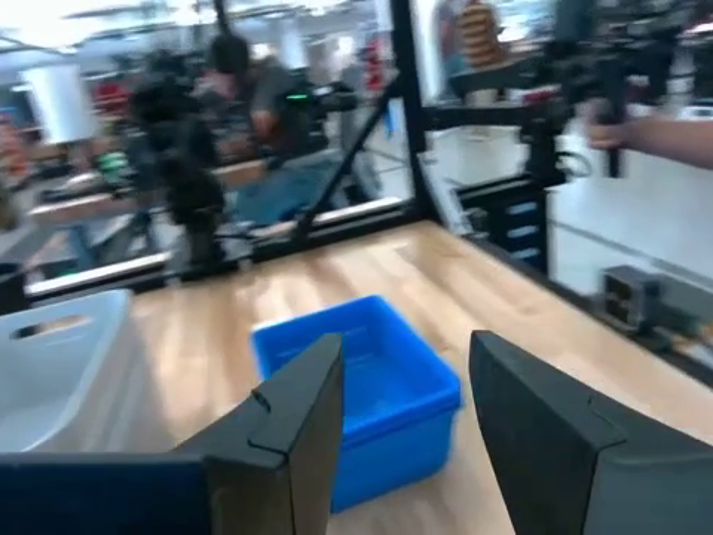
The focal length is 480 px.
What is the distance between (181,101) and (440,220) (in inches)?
16.71

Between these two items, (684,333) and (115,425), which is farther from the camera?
(684,333)

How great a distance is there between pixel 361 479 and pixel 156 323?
0.417 m

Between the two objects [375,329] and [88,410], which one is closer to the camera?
[88,410]

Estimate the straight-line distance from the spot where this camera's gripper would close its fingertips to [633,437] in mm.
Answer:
54

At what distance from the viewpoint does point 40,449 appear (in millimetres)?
217

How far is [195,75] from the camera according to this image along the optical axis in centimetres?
58.6

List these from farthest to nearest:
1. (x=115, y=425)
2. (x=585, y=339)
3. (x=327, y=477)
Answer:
(x=585, y=339)
(x=115, y=425)
(x=327, y=477)

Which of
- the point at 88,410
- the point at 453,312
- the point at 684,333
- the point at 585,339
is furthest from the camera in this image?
the point at 453,312

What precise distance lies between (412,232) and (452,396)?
1.654 feet

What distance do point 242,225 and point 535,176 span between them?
1.633 ft

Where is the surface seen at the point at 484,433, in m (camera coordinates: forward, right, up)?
(0.095, 0.026, -0.033)

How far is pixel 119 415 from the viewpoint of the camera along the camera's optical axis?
0.978ft

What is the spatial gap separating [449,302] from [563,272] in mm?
2217

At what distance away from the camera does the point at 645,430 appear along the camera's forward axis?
6.2 centimetres

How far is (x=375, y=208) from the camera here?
2.747ft

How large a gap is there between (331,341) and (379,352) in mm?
334

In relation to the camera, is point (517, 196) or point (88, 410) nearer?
point (88, 410)

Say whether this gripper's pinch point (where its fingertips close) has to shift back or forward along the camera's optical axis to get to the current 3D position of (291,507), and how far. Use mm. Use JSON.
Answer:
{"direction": "back", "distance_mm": 49}

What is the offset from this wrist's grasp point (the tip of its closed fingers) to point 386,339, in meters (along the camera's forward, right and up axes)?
(0.296, 0.013, -0.041)

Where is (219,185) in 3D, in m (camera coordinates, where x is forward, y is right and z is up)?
(0.709, -0.200, 0.120)

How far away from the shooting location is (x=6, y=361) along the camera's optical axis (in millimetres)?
378

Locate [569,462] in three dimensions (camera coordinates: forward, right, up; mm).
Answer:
(64, 29, -27)

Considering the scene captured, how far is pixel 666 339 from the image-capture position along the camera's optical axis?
1.288 feet

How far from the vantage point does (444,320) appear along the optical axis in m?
0.500

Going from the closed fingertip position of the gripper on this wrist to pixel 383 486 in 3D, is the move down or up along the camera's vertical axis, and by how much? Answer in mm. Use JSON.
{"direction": "down", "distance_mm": 121}

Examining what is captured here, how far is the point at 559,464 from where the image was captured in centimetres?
6.7
